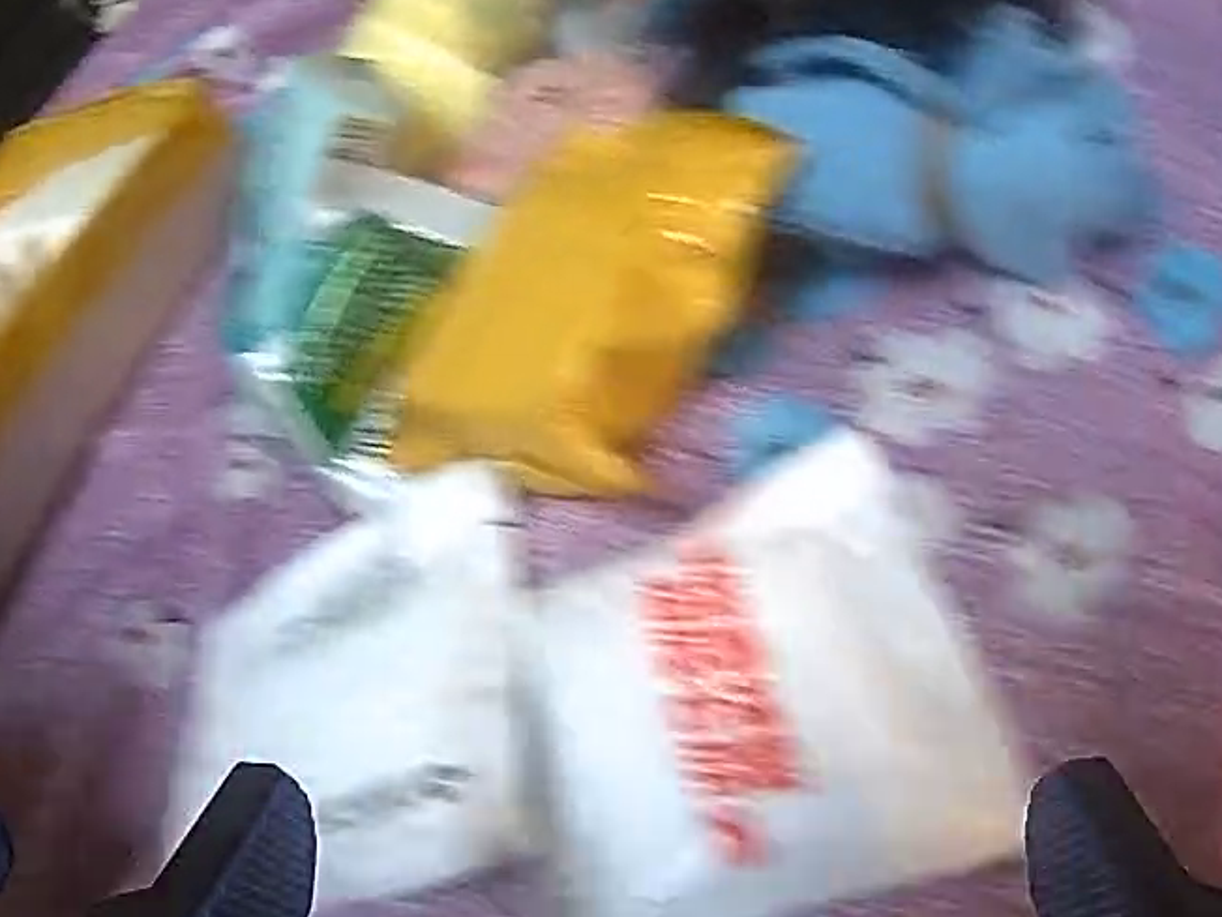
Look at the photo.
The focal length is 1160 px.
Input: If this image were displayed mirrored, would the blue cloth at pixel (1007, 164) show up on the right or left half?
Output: Left.
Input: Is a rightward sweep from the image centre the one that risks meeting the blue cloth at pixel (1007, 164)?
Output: Yes.
